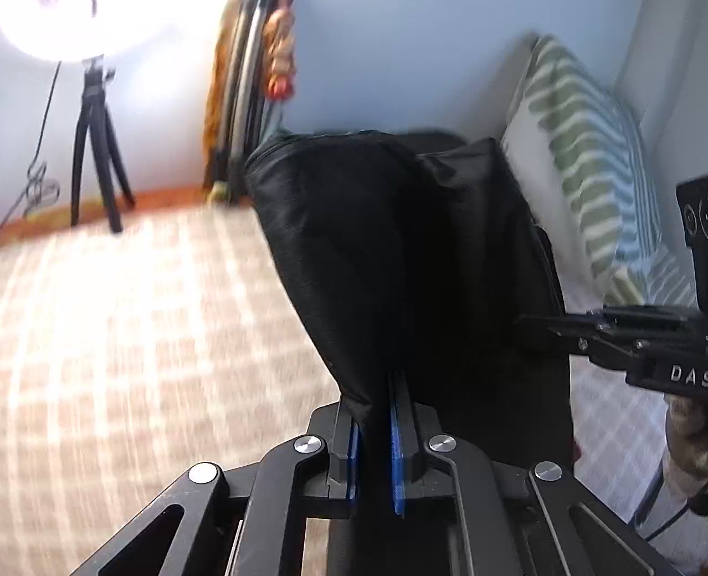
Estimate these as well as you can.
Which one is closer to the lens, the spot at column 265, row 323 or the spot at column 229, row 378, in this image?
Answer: spot at column 229, row 378
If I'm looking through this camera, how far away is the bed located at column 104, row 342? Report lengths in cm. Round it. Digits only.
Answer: 25
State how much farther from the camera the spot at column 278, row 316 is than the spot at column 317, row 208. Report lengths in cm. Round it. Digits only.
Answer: 22
